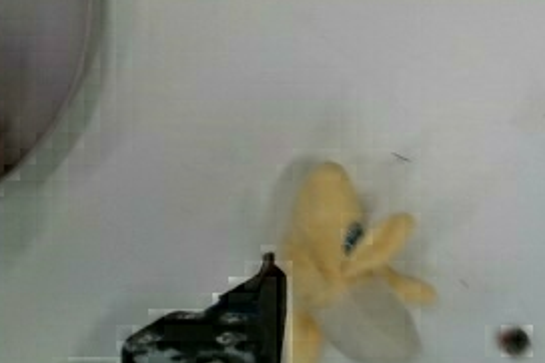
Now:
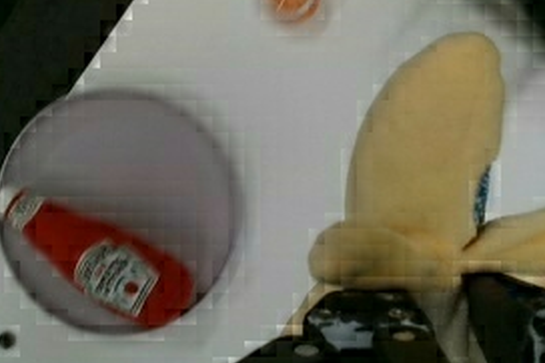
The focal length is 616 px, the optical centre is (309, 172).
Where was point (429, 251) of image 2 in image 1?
moved
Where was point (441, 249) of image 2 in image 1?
moved
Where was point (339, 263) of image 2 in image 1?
moved
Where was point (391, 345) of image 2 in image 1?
on the gripper
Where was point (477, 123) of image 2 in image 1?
moved
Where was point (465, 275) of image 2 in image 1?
moved
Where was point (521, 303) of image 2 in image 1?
on the gripper
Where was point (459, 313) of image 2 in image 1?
moved
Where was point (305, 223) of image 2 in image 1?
out of view
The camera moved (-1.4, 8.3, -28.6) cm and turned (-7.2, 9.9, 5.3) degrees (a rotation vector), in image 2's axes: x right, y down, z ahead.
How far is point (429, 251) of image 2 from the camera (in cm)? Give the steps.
Match in image 1: it moved, so can't triangulate
Depth by eye ≈ 15.8 cm
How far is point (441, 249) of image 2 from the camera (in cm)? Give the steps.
Match in image 1: it moved, so can't triangulate
Depth by eye ≈ 16.0 cm
